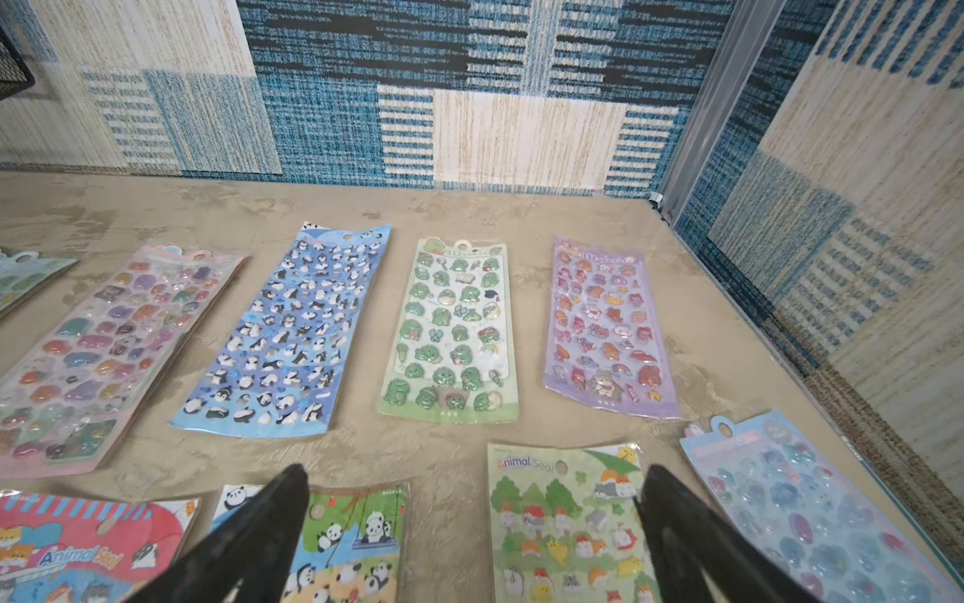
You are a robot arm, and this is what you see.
Input: How much should the claw move across and up or down to aim at the panda sheet near (355, 543)?
1. 2.5in to the left, 3.9in up
2. 2.5in to the right, 3.9in up
3. 2.5in to the right, 3.9in down
4. 2.5in to the left, 3.9in down
Output: 4.
Input: As viewed from the wrist camera, by how much is the green animal sheet near (563, 522) above or below the gripper's line?
1. 4.1in down
2. 4.1in up
Output: 1.
Input: gripper to the blue penguin sheet near (292, 329): go left or go right?
1. right
2. left
Output: 2.
Input: In order to align with the green animal sheet near (563, 522), should the arm translate left or right?
1. left
2. right
Output: 2.
Input: Along the approach axis, how far is the blue penguin sheet near (292, 329) ahead of the jaws?
1. 40.4in
2. 12.3in
3. 22.3in
4. 6.8in
Output: 4.
